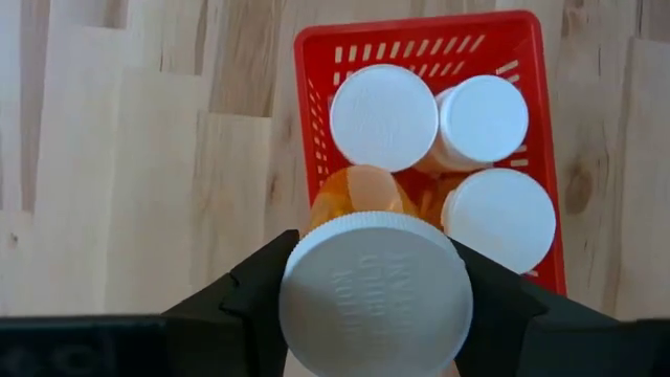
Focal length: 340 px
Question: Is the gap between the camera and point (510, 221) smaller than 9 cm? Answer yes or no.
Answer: no

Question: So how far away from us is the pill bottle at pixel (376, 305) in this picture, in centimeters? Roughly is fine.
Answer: 7 cm

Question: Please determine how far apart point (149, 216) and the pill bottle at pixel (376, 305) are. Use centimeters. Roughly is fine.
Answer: 18 cm

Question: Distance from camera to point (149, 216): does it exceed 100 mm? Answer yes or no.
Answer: yes

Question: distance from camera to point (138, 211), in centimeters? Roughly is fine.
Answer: 20 cm

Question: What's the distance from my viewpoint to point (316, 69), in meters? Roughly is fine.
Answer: 0.16 m

